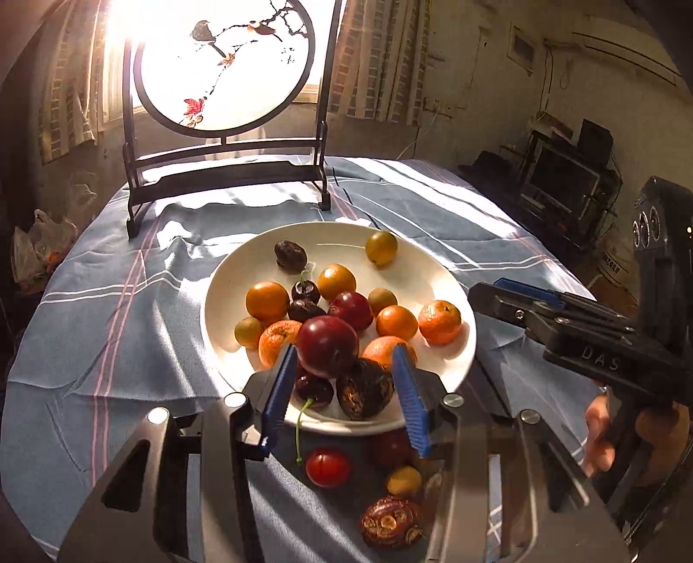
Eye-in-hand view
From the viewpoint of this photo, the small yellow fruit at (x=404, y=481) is 135 mm away.
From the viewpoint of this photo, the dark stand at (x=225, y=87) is 309 mm away.
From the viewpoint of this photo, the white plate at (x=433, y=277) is 297 mm away.
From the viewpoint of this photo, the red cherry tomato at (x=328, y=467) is 138 mm away.
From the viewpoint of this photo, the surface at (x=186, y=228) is 343 mm away.
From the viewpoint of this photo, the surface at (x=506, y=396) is 204 mm away.
